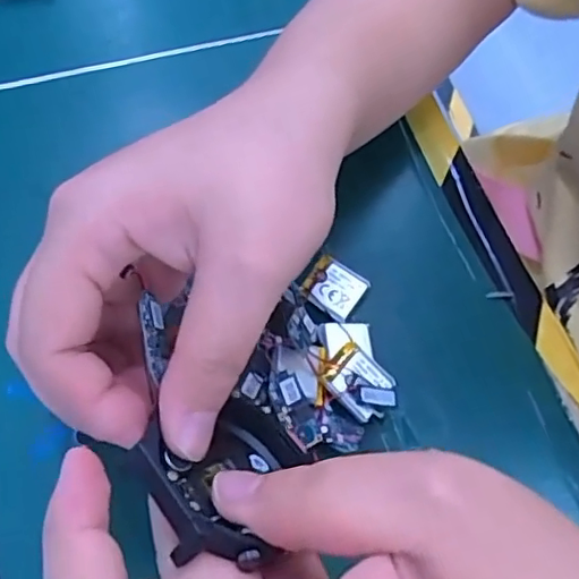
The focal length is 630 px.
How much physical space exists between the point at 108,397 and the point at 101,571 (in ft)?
0.163

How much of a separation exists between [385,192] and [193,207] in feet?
0.437

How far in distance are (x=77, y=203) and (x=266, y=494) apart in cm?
8.6

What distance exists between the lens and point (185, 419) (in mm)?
168

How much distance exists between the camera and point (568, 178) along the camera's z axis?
32.4 cm

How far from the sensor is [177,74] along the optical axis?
0.317 meters

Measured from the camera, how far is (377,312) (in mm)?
268

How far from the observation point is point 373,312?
26.7 cm

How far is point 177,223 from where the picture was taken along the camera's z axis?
16.5 cm

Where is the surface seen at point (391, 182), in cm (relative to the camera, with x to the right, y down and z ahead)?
(4.3, -4.8, 27.8)

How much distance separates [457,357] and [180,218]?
5.75 inches

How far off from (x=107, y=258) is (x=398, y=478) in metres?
0.086

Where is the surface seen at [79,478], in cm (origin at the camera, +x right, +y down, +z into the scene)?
(-4.7, 4.1, 14.4)

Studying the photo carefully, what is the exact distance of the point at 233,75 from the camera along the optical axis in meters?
0.328

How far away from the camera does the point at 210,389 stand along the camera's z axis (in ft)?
0.550

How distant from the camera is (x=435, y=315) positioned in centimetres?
27.2

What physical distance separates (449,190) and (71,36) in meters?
0.224

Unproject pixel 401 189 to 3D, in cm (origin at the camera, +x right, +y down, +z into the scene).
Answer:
(4.7, -4.5, 28.1)
